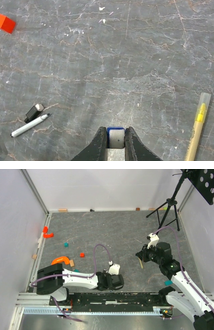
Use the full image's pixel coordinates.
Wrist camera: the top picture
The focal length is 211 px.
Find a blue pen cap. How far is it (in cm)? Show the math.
Location: (116, 137)
Edge pixels: (116, 126), (116, 148)
Span in pixels = 148 - 126 = 22 px
Real span ≈ 1.3 cm
Depth = focal length · real span / span in pixels = 211 · 1.3 / 22 = 12.5 cm
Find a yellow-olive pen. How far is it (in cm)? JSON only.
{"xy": [196, 131], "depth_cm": 26.8}
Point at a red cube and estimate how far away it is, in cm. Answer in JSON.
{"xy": [4, 22], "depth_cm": 40.5}
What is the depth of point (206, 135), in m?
0.27
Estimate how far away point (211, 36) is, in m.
0.29
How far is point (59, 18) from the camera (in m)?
0.39
